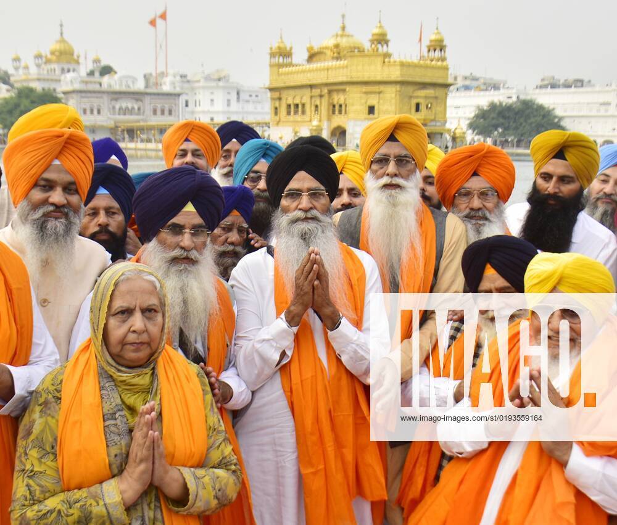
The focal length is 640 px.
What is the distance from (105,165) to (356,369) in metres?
1.46

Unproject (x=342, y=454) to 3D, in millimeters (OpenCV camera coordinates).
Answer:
(106, 597, 2000)

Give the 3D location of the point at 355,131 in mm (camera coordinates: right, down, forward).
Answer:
(2510, -6955, 34281)

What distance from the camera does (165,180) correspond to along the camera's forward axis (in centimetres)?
198

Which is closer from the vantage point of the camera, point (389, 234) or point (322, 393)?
point (322, 393)

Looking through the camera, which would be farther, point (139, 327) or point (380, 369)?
point (380, 369)

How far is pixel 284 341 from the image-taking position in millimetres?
1915

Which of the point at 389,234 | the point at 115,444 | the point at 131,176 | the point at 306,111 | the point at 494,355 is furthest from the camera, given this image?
the point at 306,111

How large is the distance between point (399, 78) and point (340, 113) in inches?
152

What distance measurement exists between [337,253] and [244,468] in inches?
29.3

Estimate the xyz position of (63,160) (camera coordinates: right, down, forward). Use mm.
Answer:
(-777, -323, 2047)

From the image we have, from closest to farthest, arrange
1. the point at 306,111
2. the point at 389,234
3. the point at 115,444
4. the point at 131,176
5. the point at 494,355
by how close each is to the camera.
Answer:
the point at 115,444 → the point at 494,355 → the point at 389,234 → the point at 131,176 → the point at 306,111

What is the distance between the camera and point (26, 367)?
67.0 inches

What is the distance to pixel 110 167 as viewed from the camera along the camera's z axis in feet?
8.97

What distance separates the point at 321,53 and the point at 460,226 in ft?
124

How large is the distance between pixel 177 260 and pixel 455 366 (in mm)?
929

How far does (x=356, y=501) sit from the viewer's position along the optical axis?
206 cm

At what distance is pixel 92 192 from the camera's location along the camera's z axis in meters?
2.69

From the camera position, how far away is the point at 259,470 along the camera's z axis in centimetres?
202

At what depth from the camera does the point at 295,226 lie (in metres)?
2.10

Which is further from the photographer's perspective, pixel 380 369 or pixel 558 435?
pixel 380 369

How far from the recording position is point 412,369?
2146 mm

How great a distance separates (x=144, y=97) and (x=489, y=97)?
91.6 ft
